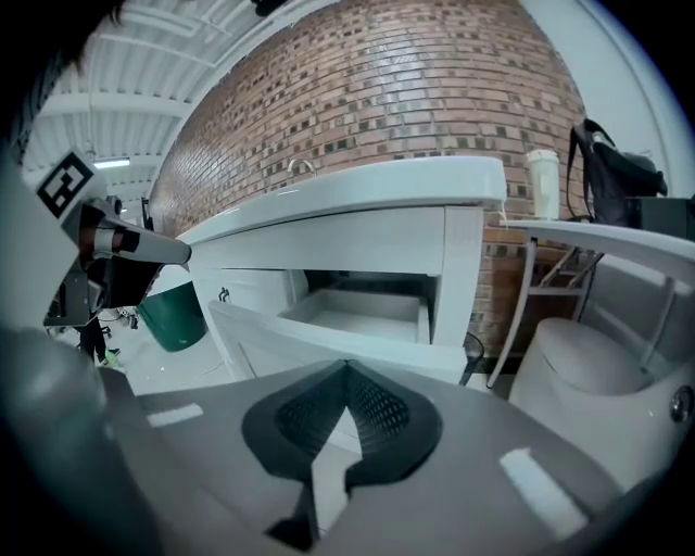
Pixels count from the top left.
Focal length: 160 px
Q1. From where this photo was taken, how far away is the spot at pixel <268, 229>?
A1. About 29.8 cm.

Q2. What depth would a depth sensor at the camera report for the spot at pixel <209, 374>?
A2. About 80.8 cm.

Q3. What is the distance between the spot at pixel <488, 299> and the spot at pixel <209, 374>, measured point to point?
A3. About 166.4 cm.

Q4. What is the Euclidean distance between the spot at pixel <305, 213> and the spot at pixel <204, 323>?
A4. About 164.8 cm.

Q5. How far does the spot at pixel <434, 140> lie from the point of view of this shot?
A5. About 49.3 cm.

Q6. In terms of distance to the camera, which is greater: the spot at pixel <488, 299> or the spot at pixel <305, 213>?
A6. The spot at pixel <488, 299>.

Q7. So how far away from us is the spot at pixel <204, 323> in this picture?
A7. About 118.2 cm.

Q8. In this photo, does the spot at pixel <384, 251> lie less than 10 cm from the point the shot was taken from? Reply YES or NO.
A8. NO.

